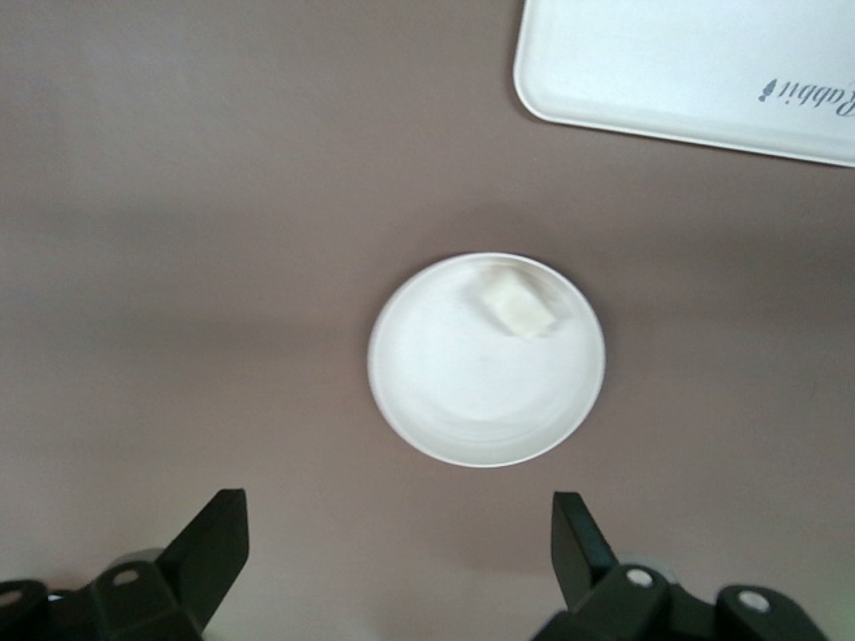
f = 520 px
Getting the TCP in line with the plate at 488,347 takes 6.0cm right and 1.7cm up.
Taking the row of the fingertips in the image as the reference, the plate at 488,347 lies above it.
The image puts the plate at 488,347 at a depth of 45.8cm.
